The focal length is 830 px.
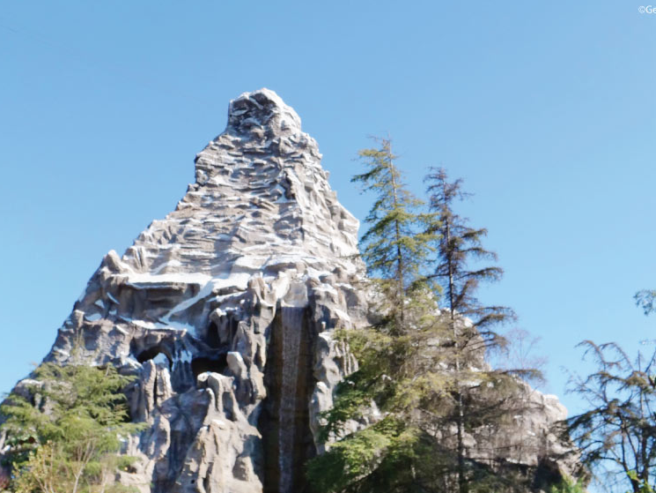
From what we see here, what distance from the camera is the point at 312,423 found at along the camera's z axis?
39479mm

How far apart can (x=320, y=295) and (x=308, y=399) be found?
5490 mm

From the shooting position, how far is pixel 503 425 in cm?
2271

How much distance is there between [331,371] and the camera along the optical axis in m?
41.6

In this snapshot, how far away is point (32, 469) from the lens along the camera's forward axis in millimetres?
18745

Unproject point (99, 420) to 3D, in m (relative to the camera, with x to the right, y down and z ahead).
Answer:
(-6.92, 5.26, 24.82)

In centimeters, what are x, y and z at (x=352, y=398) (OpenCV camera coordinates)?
(69, 424, 2316)

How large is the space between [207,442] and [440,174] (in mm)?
19000

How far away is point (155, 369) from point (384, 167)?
21.2m

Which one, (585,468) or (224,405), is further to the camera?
(224,405)

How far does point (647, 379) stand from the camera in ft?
70.6

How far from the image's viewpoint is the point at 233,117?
66.2m

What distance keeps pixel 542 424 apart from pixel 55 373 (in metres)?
22.7

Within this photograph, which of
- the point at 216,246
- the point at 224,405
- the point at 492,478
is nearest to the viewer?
the point at 492,478

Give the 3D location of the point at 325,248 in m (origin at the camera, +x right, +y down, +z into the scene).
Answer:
(-0.18, 0.11, 54.16)

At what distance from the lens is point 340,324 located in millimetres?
42956

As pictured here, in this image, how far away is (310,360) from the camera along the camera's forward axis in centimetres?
4458

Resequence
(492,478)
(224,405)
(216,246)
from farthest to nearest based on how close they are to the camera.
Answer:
(216,246)
(224,405)
(492,478)

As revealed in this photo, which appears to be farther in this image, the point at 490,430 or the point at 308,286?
the point at 308,286

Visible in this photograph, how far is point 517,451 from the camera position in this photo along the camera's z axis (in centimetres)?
2367

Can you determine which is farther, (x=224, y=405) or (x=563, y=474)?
(x=224, y=405)

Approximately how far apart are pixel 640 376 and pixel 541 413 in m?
6.20

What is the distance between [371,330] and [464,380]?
3.01m
